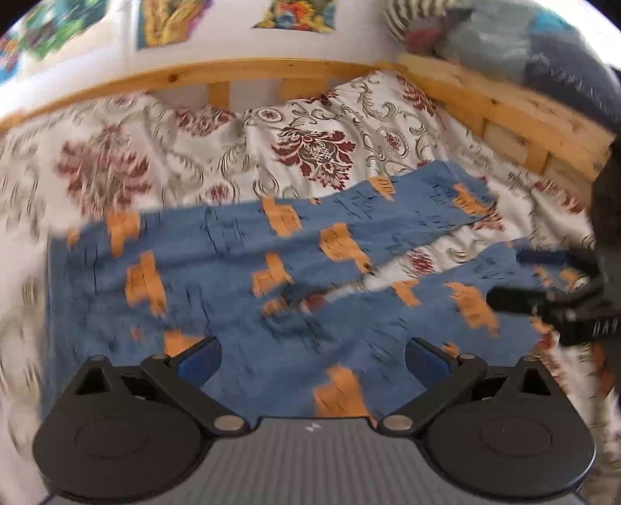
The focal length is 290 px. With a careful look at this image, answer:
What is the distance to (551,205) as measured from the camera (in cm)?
35.9

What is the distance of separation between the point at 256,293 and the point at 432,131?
20.03 inches

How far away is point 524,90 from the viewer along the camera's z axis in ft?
1.44

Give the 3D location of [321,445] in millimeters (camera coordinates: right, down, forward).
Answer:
(2, 37, 53)

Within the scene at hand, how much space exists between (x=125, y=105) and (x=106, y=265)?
33.5 cm

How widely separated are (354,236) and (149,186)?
294 millimetres

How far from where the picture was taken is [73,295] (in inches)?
7.88

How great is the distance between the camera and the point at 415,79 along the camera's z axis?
0.68 meters

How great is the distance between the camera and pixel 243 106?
0.61 metres

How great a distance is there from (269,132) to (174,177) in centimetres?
22.0

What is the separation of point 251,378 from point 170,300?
0.364 ft

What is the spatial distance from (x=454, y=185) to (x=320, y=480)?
0.52 m

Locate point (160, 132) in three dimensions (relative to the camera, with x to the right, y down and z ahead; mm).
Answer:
(-273, -244, 420)

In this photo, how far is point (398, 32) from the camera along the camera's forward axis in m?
0.60

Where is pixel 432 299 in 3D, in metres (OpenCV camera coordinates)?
(0.124, 0.031, 0.281)

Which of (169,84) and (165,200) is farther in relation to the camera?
(169,84)

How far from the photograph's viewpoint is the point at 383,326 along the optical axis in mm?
253

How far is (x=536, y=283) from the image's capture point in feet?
1.05

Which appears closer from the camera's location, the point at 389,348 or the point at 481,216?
the point at 389,348

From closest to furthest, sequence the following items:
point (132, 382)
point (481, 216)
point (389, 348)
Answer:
point (132, 382) < point (389, 348) < point (481, 216)

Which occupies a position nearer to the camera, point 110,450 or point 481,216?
point 110,450

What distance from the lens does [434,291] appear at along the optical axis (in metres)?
0.30

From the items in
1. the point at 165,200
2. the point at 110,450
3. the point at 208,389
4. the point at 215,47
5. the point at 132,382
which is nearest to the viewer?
the point at 110,450
